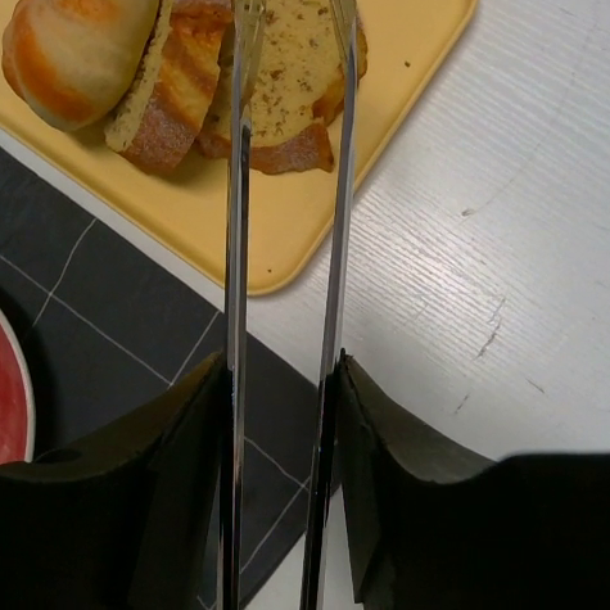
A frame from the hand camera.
How far apart are the fingertips and the yellow tray at 412,28? Tell me briefly.

Approximately 8.4 in.

Euclidean distance, fingertips → the bread at 73,45? Tell me briefly.

Roughly 7.7 in.

